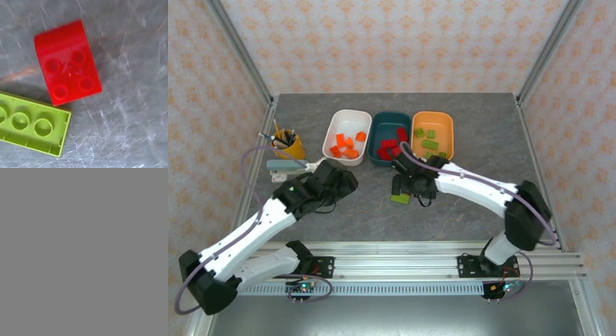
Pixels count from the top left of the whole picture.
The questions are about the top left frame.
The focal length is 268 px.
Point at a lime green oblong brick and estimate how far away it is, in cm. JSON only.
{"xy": [22, 121], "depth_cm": 18.0}
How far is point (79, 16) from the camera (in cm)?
17.2
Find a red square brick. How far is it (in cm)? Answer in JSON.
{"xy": [68, 71], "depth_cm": 16.0}
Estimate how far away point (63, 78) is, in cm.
16.1
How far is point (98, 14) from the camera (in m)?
0.170
